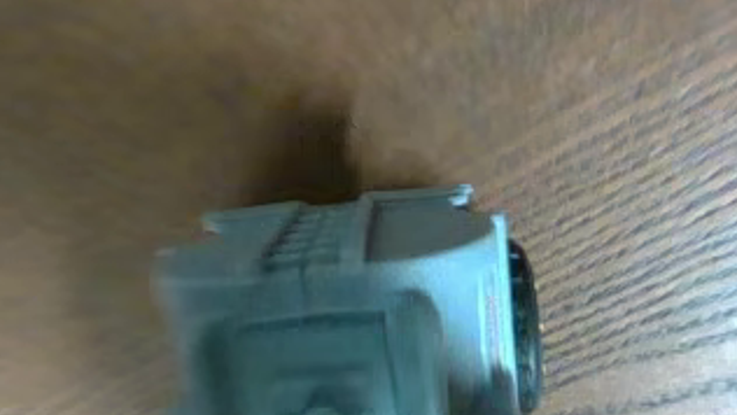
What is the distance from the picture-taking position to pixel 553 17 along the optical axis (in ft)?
0.48

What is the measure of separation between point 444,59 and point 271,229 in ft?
0.18

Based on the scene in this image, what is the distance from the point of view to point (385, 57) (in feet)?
0.49

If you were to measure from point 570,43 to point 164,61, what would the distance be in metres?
0.08

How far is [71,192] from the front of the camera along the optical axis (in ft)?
0.52

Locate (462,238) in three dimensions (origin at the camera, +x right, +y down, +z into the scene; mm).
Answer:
(12, 4, 98)

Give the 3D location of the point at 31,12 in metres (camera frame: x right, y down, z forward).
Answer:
(-0.069, -0.040, 0.150)

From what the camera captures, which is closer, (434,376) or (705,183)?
(434,376)

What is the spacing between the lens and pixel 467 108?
151 millimetres

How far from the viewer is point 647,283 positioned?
156 mm

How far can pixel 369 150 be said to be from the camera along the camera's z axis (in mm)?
153

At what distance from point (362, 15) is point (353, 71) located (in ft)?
0.04

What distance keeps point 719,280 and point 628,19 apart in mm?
54

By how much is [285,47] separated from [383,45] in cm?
1.9

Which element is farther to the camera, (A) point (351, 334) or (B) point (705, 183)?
(B) point (705, 183)

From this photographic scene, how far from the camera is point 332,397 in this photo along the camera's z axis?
9.1 centimetres

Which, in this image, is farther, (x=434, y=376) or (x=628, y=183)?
(x=628, y=183)

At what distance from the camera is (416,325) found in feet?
0.29

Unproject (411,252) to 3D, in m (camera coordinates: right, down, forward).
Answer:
(0.005, 0.006, 0.094)

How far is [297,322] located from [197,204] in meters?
0.07

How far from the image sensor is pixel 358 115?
0.498 feet
